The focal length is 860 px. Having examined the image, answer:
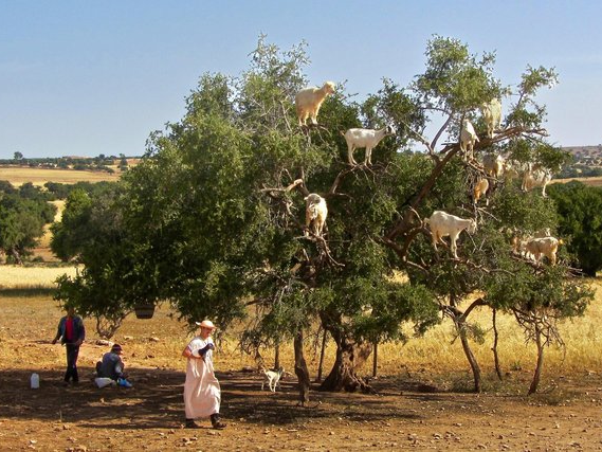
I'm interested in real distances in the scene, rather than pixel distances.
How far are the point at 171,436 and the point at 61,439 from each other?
68.5 inches

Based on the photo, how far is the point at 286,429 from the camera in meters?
14.6

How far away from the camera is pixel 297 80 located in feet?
53.4

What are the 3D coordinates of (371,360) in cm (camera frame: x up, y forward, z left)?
(-370, 2360, -195)

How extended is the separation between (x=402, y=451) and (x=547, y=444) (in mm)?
2306

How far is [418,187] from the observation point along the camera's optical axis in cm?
1664

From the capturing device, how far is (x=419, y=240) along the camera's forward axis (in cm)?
1769

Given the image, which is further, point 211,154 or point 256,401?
point 256,401

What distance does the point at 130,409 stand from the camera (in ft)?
55.0

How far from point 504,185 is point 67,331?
9.95 m

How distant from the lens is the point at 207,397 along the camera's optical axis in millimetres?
14303

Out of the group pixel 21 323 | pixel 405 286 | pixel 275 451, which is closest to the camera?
pixel 275 451

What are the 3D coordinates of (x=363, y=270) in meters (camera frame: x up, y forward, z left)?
(-0.80, 15.38, -1.12)

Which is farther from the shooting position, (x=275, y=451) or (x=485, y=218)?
(x=485, y=218)

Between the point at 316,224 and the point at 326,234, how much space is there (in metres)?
1.57

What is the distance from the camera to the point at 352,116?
53.8 feet

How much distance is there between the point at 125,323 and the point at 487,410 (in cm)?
2197

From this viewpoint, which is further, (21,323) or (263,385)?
(21,323)

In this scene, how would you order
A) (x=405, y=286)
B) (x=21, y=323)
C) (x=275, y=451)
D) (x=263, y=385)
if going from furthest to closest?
(x=21, y=323), (x=263, y=385), (x=405, y=286), (x=275, y=451)

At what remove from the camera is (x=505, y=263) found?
15858mm

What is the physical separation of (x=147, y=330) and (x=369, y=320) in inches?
770

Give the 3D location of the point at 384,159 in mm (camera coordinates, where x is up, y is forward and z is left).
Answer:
(1265, 16246, -1587)

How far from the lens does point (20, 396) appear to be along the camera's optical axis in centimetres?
1795
